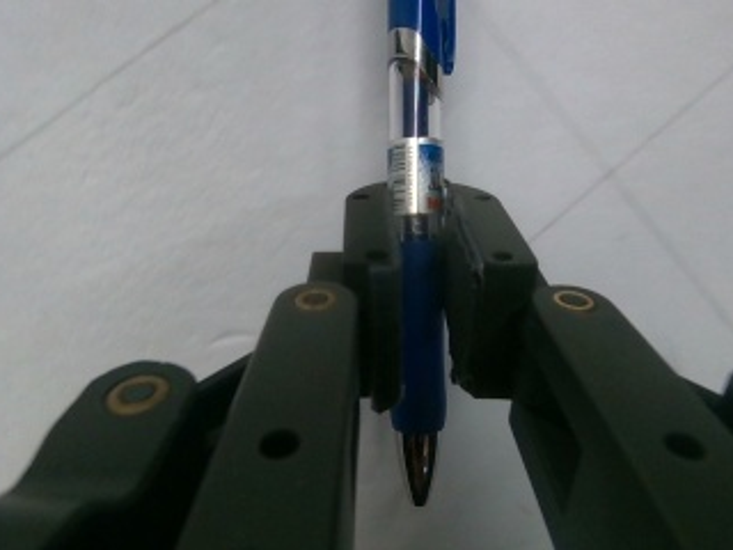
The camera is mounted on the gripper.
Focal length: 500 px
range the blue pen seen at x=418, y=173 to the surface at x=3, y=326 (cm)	9
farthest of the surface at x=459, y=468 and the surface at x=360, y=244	surface at x=459, y=468
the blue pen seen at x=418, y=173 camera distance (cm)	9
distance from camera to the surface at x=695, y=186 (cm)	12
